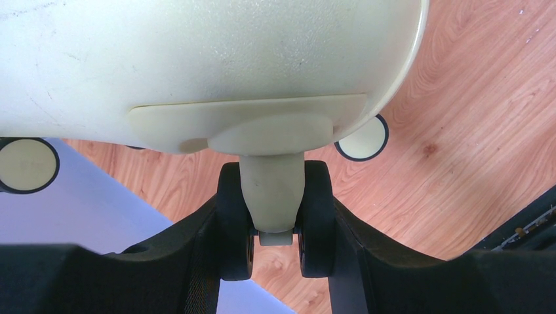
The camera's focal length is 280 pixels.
What's the distance from my viewpoint to the spot at (x=58, y=54)? Report lengths in mm.
66
is the caster wheel at (x=273, y=197) closer than 200 mm to the camera
Write 1 for yes and 0 for no.
1
Distance of the caster wheel at (x=273, y=197) relative to the spot at (x=522, y=52)? Report lengths in mm.
292
